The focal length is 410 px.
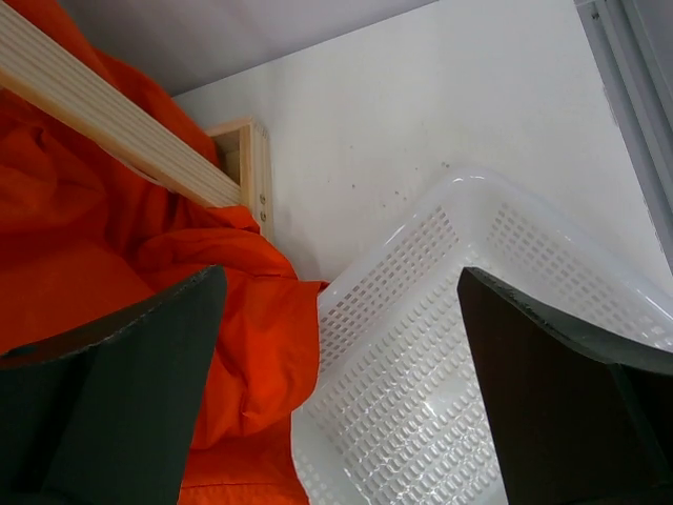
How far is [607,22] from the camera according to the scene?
0.51 metres

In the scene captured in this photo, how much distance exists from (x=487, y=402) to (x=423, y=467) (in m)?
0.34

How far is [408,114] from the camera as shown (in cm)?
55.8

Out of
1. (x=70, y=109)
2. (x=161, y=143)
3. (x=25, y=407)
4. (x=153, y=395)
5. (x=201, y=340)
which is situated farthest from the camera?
(x=161, y=143)

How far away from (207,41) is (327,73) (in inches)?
6.58

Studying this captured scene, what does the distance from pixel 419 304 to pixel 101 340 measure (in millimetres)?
410

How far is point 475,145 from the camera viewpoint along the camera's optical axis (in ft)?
1.69

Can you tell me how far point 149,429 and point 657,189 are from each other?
53.7 cm

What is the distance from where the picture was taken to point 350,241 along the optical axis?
524 mm

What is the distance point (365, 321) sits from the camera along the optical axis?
425 mm

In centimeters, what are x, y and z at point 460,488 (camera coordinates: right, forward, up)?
(11.6, 39.7, -22.7)

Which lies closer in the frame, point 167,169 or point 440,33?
point 167,169

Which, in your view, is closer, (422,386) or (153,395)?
(153,395)

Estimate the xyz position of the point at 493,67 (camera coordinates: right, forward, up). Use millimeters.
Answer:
(203, 543, 250)

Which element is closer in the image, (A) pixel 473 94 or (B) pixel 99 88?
(B) pixel 99 88

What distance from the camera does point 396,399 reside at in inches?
17.42

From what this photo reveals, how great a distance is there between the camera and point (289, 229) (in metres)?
0.55

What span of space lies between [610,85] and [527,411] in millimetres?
548

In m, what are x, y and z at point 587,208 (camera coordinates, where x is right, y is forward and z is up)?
(0.273, 0.453, 0.052)

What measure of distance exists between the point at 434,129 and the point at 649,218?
263mm

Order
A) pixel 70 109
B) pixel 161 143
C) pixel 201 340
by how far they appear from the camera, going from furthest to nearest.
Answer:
pixel 161 143, pixel 70 109, pixel 201 340

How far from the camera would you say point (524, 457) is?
10.1cm

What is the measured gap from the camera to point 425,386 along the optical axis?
43.8 centimetres
